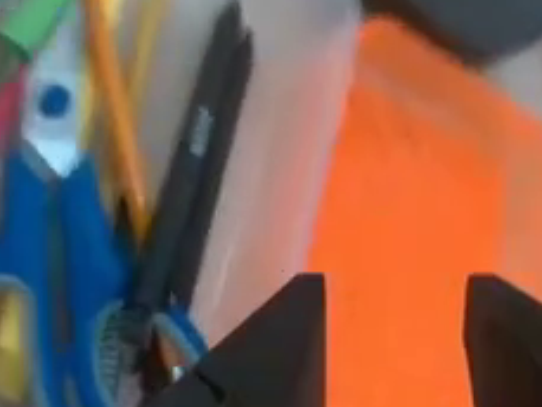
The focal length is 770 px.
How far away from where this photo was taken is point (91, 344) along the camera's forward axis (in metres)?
0.22

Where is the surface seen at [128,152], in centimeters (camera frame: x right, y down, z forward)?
(-4.4, -1.6, 24.3)

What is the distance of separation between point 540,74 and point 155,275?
0.27m

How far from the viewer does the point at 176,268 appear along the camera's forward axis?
23.6 cm

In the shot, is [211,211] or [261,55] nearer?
[211,211]

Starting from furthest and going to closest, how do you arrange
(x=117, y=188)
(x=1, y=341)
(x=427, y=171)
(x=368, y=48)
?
(x=427, y=171) → (x=368, y=48) → (x=117, y=188) → (x=1, y=341)

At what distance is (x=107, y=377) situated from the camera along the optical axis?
223mm

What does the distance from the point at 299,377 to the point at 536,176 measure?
0.30 m

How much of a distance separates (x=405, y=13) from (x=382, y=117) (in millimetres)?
48

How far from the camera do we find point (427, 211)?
0.33 m

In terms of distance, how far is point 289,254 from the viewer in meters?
0.25

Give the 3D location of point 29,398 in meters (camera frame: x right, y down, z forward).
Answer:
(-0.066, 0.054, 0.220)

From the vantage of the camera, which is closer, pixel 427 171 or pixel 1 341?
pixel 1 341

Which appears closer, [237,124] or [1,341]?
[1,341]

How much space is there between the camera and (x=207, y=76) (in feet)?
0.90

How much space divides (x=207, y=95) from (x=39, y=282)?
8.7cm

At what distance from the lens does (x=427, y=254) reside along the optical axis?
0.33 m

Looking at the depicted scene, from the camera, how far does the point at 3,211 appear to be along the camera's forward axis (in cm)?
22.3

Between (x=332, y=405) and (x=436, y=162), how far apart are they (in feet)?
0.39

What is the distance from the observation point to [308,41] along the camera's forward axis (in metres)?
0.30

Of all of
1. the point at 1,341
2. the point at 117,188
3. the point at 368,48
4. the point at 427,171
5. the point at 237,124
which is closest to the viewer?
the point at 1,341

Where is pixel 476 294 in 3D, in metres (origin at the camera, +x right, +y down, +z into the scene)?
(0.027, 0.012, 0.100)

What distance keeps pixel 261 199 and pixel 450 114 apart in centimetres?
11.1
